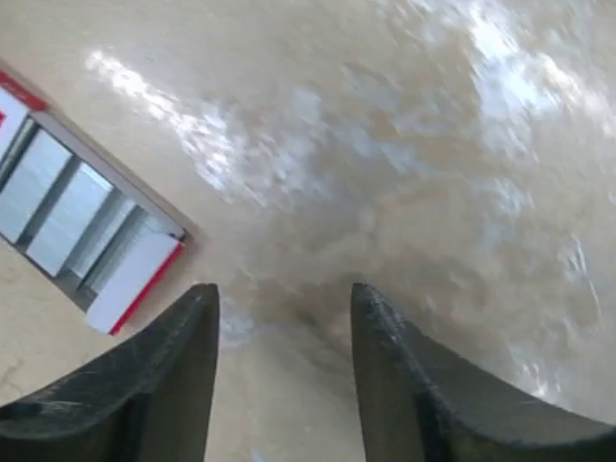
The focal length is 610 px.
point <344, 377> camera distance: 7.0 inches.
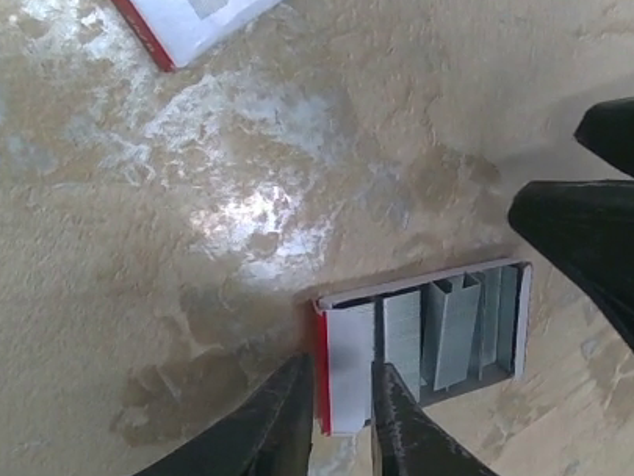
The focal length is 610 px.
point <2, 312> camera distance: 5.3 inches.
